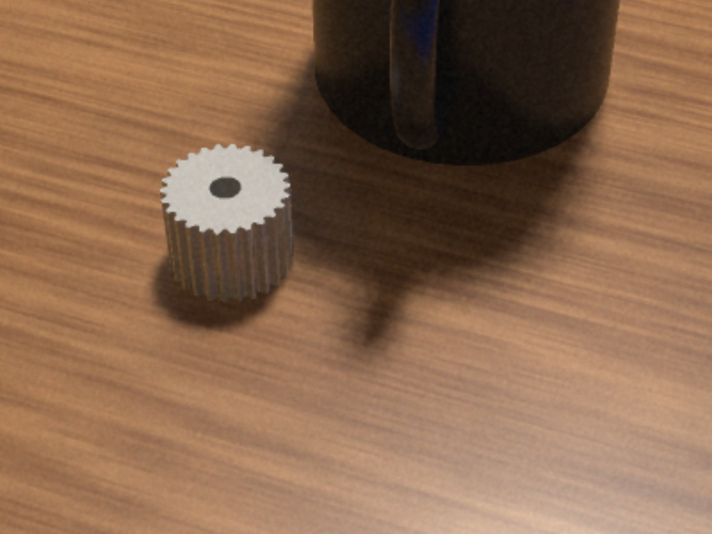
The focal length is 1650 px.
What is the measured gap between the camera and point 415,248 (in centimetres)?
39.4

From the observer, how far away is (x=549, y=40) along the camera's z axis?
390mm

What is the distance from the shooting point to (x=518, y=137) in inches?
16.13

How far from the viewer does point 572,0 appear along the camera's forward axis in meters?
0.386

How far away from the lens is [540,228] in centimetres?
39.8

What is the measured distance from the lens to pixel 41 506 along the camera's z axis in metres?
0.343

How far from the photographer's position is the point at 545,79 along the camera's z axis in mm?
399
